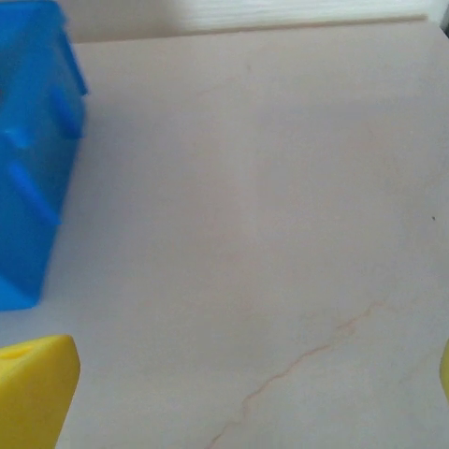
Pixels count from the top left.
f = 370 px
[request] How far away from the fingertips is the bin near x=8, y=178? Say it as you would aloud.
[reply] eight inches
